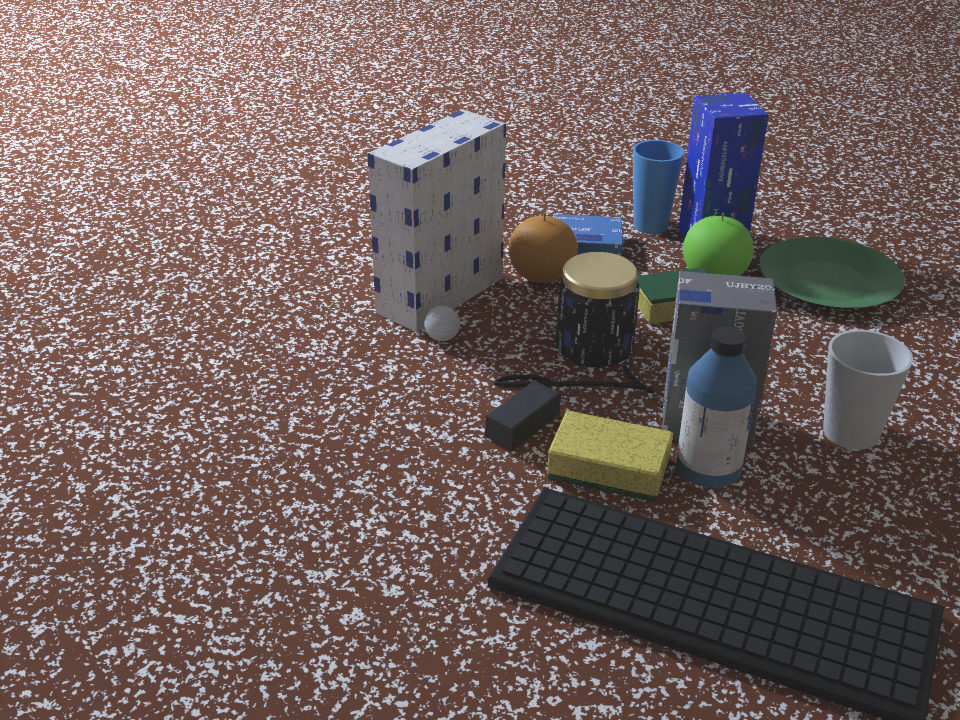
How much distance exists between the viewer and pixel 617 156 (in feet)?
5.64

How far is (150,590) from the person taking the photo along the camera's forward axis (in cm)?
98.7

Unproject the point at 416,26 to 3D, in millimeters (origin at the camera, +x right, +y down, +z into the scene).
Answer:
(-120, -631, 2192)

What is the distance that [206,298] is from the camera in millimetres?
1378

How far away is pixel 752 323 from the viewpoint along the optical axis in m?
1.07

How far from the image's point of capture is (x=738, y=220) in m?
1.45

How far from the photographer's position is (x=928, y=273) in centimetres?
144.1

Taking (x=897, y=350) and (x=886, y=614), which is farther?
(x=897, y=350)

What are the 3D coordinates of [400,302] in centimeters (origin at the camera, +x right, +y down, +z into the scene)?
(-9.0, -6.5, 131.5)

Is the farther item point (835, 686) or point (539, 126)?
point (539, 126)

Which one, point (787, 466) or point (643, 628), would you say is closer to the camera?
point (643, 628)

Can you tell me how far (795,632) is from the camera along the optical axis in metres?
0.93

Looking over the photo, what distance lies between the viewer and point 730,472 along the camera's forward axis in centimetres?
109.6

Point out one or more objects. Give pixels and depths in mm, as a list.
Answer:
- jar (597, 309): 1218 mm
- keyboard (726, 604): 956 mm

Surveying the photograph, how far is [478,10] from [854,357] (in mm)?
1358

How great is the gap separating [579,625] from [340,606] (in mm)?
201

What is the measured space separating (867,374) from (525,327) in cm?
39.8

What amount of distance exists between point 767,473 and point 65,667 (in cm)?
65.4
